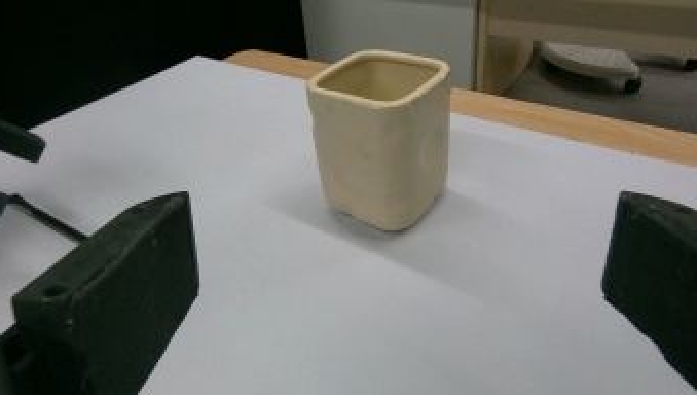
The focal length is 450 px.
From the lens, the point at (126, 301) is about 2.7 inches away.
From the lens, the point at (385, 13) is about 62.3 inches away.
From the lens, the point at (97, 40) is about 45.7 inches away.
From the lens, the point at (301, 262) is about 12.5 inches away.
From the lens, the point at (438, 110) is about 11.7 inches away.
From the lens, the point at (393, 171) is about 11.4 inches away.
